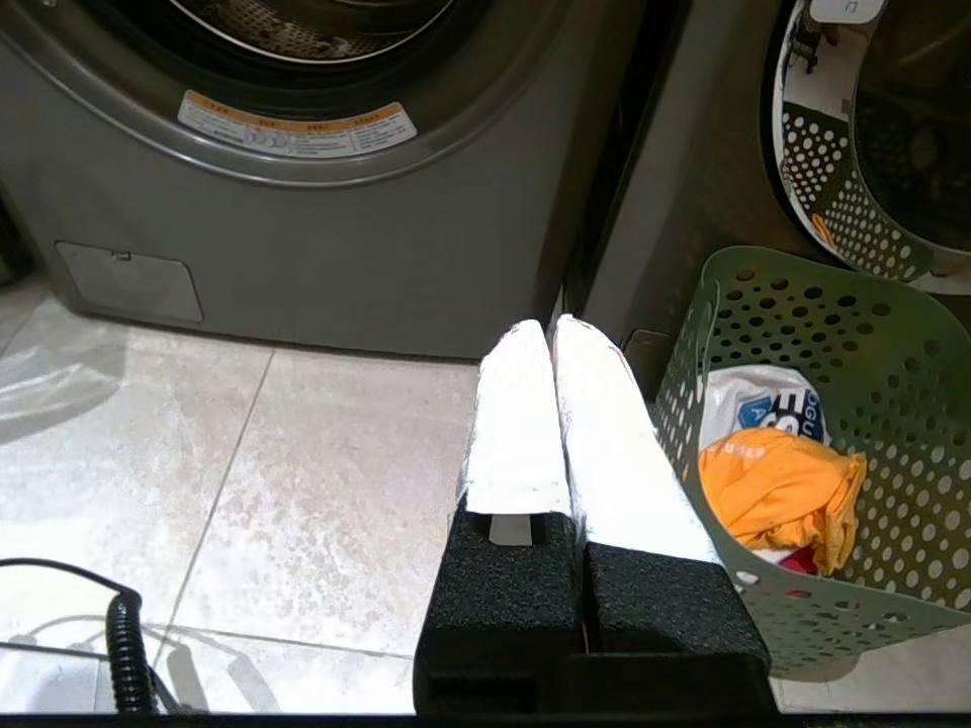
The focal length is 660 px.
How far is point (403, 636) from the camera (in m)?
0.705
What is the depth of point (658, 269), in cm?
76.3
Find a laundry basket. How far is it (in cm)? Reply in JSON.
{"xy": [788, 311], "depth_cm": 75.9}
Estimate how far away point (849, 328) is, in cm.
76.0
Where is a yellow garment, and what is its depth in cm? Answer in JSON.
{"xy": [779, 481], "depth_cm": 71.6}
